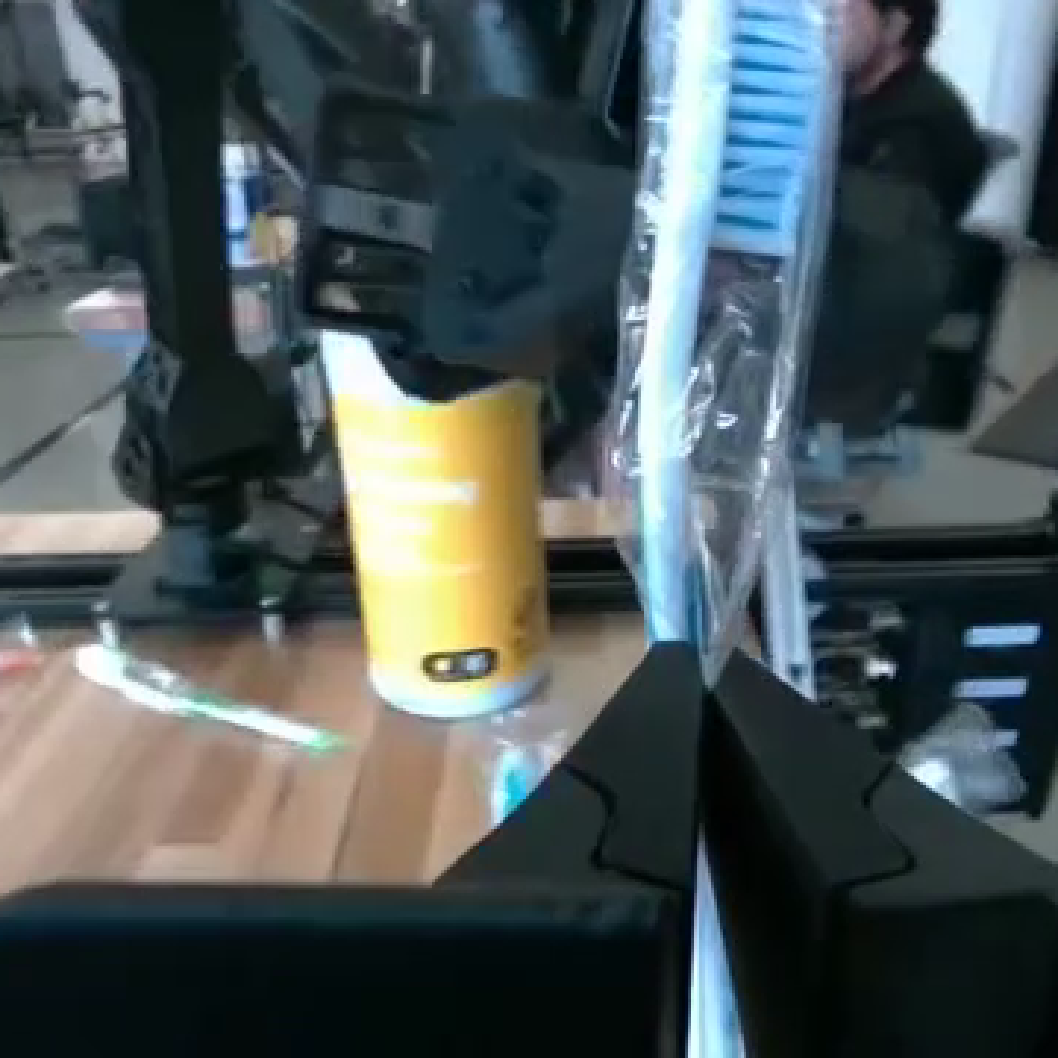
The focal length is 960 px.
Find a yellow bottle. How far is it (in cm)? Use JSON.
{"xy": [436, 530], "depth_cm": 49.3}
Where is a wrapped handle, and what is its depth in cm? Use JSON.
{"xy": [686, 601], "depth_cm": 11.1}
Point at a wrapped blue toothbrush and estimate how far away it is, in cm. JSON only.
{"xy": [715, 327], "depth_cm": 10.9}
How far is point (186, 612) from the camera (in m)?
0.63
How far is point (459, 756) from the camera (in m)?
0.52
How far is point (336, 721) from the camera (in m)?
0.55
